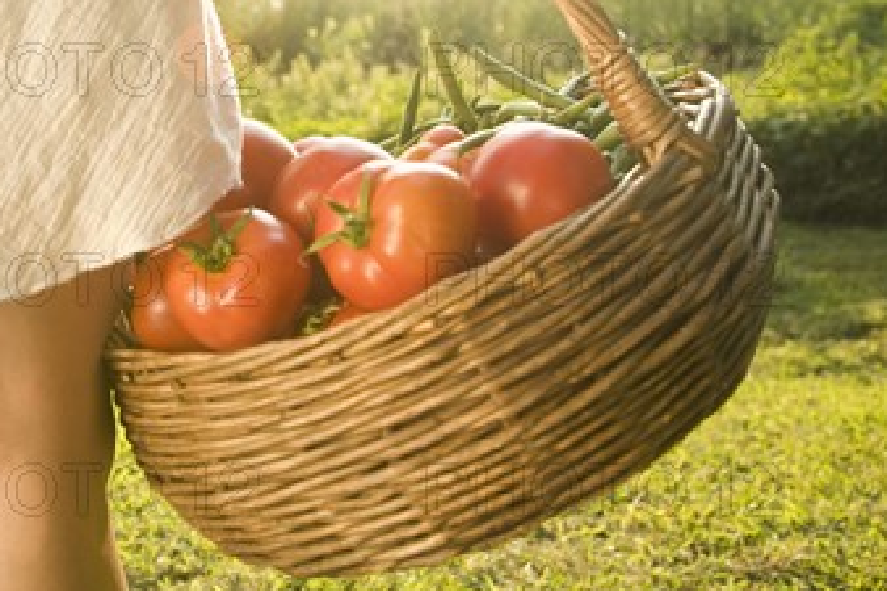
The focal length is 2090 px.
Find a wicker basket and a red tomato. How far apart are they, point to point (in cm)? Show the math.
Wicker basket: pixel (484, 340), depth ≈ 103.0 cm
Red tomato: pixel (394, 232), depth ≈ 108.0 cm
Gap across the image ≈ 6.4 cm
Depth gap = 108.0 - 103.0 = 5.0 cm
Straight-line distance = √(gap across the image² + depth gap²) = √(6.4² + 5.0²) = 8.1 cm
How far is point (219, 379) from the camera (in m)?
1.073
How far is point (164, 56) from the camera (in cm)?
100.1
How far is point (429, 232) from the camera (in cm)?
108.8
